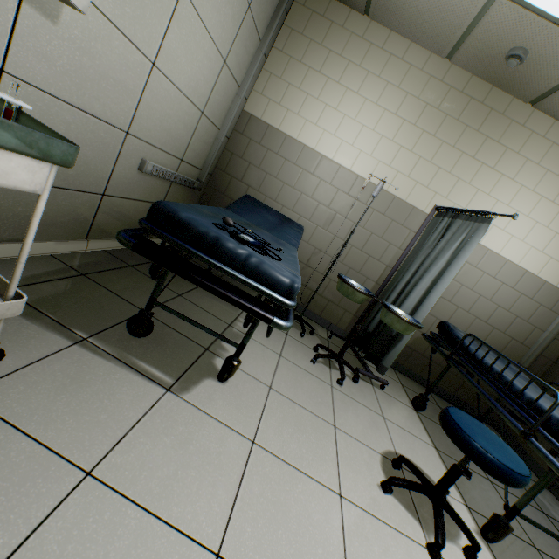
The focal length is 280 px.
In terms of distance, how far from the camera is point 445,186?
324cm

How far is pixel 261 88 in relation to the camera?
334 cm

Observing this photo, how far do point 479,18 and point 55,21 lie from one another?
10.5 ft

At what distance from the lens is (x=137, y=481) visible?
98 centimetres

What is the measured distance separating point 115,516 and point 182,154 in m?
2.77

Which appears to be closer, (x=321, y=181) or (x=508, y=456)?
(x=508, y=456)

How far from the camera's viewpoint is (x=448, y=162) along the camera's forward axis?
3.20m

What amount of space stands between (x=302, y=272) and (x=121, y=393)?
8.72 feet

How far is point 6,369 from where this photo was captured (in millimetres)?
1091

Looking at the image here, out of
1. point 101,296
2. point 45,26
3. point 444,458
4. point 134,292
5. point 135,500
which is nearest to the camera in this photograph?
point 135,500

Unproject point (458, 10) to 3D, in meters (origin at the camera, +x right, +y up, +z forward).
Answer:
(1.58, 2.36, 2.46)

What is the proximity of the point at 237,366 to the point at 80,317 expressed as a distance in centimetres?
91

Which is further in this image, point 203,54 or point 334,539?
point 203,54

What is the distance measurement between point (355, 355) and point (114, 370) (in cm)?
266

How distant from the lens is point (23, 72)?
4.23ft

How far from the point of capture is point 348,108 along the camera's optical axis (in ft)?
10.6

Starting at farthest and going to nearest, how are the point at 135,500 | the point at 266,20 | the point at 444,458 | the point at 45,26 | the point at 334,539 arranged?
the point at 266,20 > the point at 444,458 > the point at 45,26 > the point at 334,539 > the point at 135,500

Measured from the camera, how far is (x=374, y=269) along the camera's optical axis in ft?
11.5

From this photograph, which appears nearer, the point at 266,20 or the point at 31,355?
the point at 31,355

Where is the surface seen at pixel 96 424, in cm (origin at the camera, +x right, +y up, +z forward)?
(-71, -56, 108)

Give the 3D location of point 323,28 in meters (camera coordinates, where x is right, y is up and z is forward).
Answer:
(0.50, 2.82, 3.14)

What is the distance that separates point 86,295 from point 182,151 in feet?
5.56

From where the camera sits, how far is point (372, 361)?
113 inches
